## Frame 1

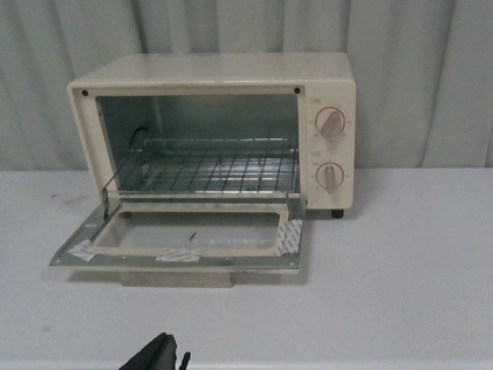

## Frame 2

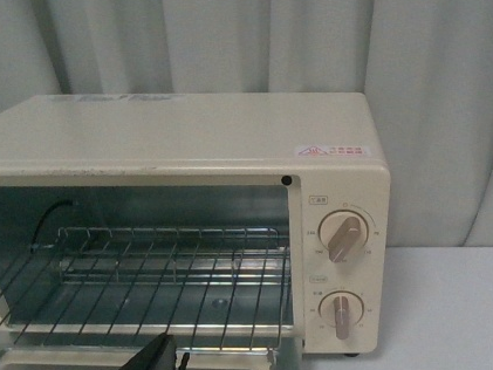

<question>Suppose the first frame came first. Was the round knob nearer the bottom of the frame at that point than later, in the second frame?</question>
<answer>No</answer>
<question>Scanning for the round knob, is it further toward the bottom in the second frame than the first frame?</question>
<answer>Yes</answer>
